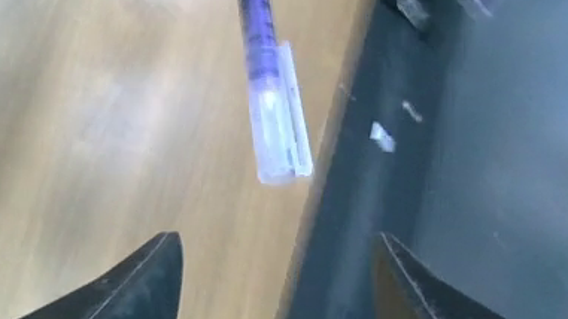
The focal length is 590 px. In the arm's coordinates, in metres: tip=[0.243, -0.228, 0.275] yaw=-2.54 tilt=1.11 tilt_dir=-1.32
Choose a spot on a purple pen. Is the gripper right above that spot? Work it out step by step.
Purple pen: at (278, 127)
Where the gripper would land: (55, 246)
Gap right in the image ≈ -0.001 m
Gap up in the image ≈ 0.030 m
Image right, in the arm's axes = (cos(yaw), sin(yaw)) = (cos(-2.54), sin(-2.54)) = (-0.824, -0.566)
Image up, in the arm's axes = (-sin(yaw), cos(yaw)) = (0.566, -0.824)
Move = gap right × image right + gap up × image up = -0.001 × (-0.824, -0.566) + 0.030 × (0.566, -0.824) = (0.018, -0.024) m
Goal = tip + move = (0.243, -0.228) + (0.018, -0.024) = (0.261, -0.252) m
Length of the move = √(0.018² + (-0.024)²) = 0.030 m
Lined up (within 0.02 m)? 0.030 ≥ 0.02, so no
